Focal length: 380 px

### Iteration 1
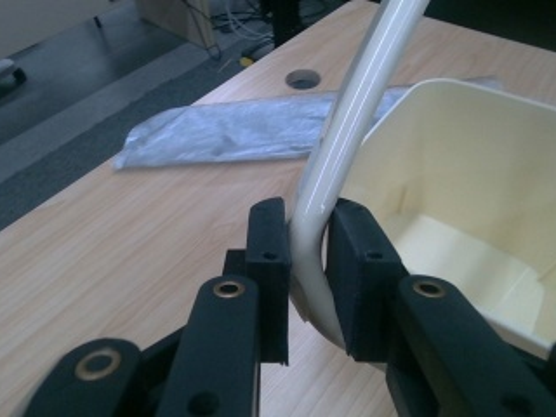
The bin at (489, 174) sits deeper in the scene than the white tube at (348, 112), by 20.6 centimeters.
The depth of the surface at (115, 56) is 173.2 centimeters.

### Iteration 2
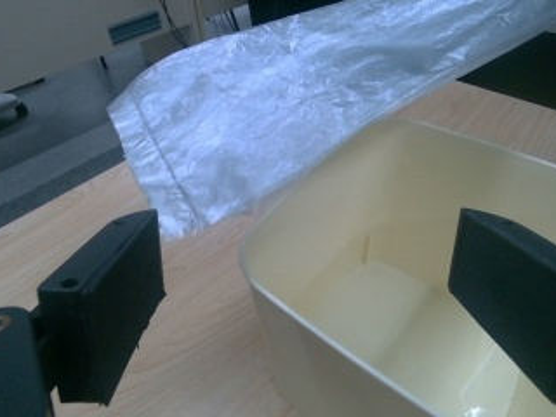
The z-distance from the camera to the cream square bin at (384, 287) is 31.9 centimeters.
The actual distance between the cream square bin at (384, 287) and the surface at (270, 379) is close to 12.1 centimeters.

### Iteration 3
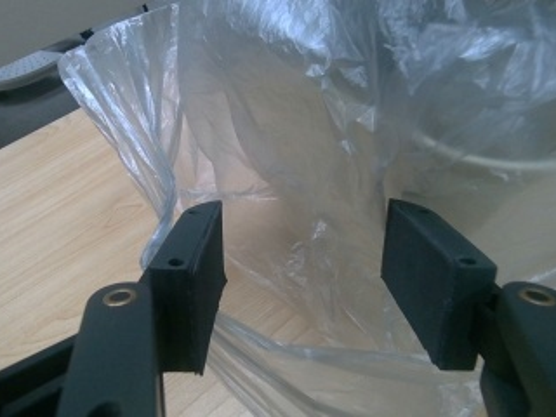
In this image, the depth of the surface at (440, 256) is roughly 7.5 centimeters.
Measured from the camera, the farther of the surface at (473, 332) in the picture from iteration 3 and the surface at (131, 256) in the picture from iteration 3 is the surface at (131, 256) in the picture from iteration 3.

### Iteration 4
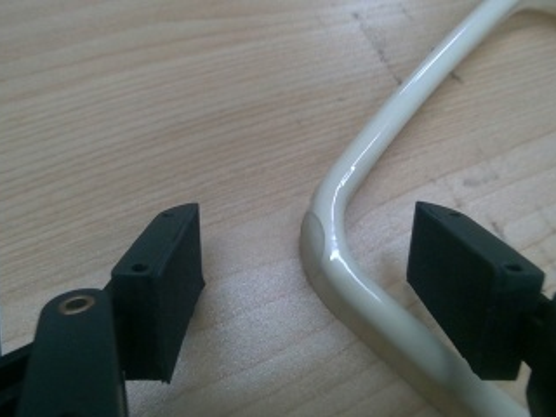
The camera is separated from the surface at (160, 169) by 12.3 centimeters.
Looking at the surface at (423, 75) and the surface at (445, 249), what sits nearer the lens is the surface at (445, 249).
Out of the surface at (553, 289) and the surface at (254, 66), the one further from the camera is the surface at (254, 66).
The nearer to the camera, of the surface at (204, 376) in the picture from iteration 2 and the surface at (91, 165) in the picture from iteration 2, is the surface at (204, 376) in the picture from iteration 2.
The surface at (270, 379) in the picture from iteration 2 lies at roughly 27.1 centimeters from the camera.
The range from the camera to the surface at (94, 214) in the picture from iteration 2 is 39.6 centimeters.
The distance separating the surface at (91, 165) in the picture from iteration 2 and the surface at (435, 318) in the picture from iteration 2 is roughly 141.0 centimeters.
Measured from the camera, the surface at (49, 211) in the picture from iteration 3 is 30.3 centimeters away.
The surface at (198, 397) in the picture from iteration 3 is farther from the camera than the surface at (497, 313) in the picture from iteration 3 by 12.9 centimeters.
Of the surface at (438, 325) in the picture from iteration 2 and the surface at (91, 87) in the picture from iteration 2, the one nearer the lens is the surface at (438, 325) in the picture from iteration 2.
